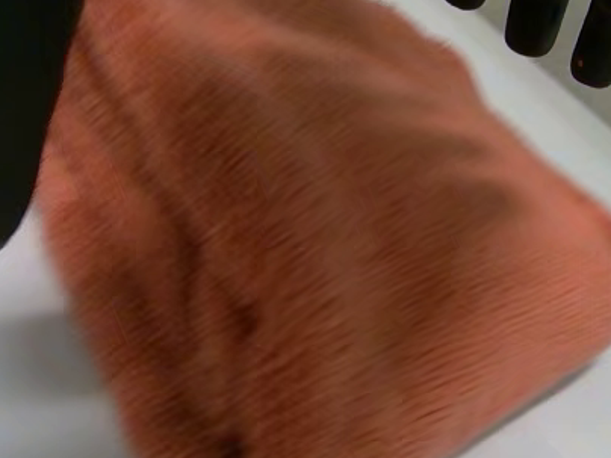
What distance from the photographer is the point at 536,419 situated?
19.9cm

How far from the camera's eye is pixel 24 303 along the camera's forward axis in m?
0.160

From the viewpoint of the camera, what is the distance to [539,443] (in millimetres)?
190

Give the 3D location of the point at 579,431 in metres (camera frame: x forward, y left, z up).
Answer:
(0.205, -0.098, -0.072)

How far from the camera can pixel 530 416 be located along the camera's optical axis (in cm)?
19.9

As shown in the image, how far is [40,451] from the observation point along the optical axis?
13.5 cm

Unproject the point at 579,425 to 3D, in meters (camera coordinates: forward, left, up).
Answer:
(0.208, -0.099, -0.071)

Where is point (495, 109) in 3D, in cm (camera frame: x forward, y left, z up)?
(46.6, -15.2, 9.6)

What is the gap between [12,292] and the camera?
0.161m

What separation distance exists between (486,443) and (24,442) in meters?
0.126

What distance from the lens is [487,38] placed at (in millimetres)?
705

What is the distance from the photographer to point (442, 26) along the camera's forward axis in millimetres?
615

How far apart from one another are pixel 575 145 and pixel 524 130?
8.4cm

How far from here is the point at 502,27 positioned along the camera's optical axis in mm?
793
